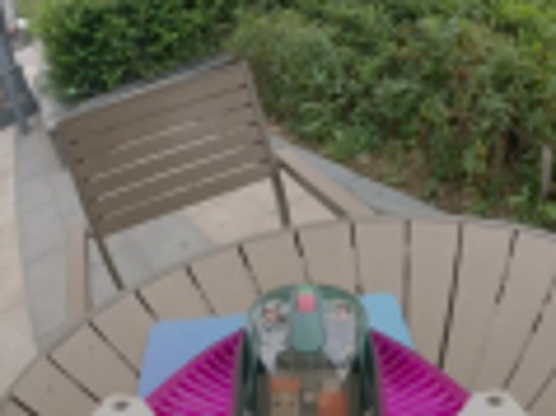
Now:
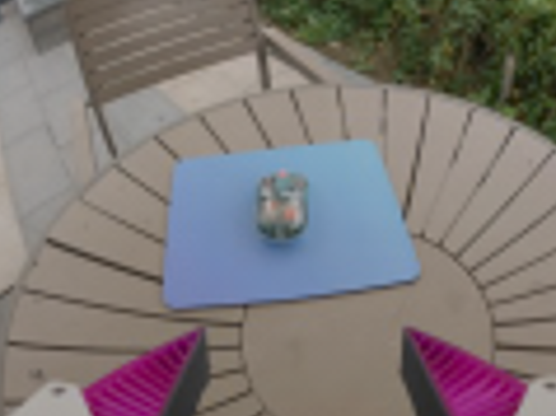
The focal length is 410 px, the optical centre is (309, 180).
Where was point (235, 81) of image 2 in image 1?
[262, 204]
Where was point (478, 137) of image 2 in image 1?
[526, 269]
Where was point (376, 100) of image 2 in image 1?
[397, 235]
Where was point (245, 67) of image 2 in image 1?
[265, 192]
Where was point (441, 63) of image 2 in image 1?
[475, 166]
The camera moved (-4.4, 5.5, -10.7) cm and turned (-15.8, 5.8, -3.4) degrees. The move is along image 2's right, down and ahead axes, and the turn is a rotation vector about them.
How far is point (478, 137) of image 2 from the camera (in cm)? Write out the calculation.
Match in image 1: (526, 269)
Lens distortion: too large to triangulate
Depth by eye ≈ 55.7 cm
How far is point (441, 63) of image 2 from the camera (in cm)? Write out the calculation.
Match in image 1: (475, 166)
Lens distortion: too large to triangulate
Depth by eye ≈ 173.7 cm
